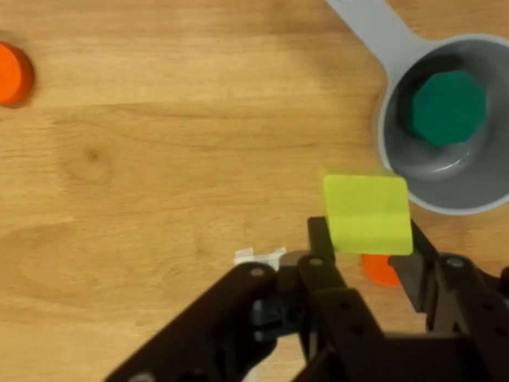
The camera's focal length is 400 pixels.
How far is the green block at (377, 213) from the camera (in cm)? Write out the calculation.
Real span ~ 3.0 cm
Edges: (326, 215), (409, 213)
Apparent span = sqrt((409 - 326)**2 + (215 - 213)**2) = 83 px
Distance = focal length * real span / apparent span = 400 * 3.0 / 83 = 14.5 cm
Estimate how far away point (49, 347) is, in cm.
29.8
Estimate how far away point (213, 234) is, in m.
0.274
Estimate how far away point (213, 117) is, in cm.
25.6
